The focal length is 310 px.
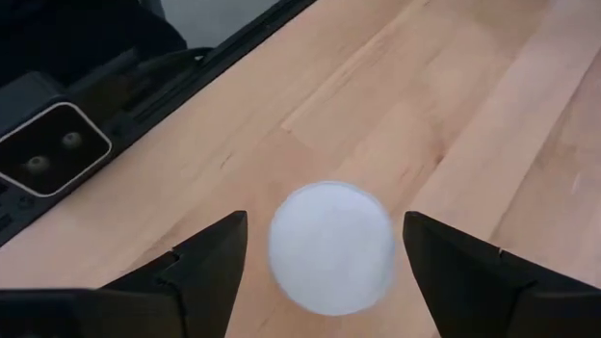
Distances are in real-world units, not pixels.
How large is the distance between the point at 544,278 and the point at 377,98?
0.17 metres

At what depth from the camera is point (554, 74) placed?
0.768ft

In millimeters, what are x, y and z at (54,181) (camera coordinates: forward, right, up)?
(154, -123, -6)

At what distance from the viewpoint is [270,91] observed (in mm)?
209

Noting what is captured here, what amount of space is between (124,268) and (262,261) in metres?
0.07

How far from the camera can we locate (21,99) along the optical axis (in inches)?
5.25

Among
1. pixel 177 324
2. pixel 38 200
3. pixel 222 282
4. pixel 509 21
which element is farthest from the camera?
pixel 509 21

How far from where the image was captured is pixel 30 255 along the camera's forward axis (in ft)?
0.51

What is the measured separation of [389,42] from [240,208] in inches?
6.58

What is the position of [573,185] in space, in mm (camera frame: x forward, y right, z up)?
(195, 173, -10)

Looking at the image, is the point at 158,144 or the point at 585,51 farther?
the point at 585,51

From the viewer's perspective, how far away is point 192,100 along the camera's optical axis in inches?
7.94

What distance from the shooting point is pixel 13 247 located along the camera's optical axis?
0.514 ft

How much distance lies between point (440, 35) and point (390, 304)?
20.5 centimetres

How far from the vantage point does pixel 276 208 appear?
0.576 feet

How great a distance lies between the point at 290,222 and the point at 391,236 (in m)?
0.04

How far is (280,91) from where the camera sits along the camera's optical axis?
21.0 cm

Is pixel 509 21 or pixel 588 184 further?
pixel 509 21

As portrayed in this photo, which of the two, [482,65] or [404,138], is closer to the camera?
[404,138]

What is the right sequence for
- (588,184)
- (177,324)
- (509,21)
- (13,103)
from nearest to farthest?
(177,324) → (13,103) → (588,184) → (509,21)

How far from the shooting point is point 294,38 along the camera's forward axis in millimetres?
231

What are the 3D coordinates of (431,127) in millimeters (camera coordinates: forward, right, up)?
(206, 86, 27)

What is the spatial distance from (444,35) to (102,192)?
0.26m
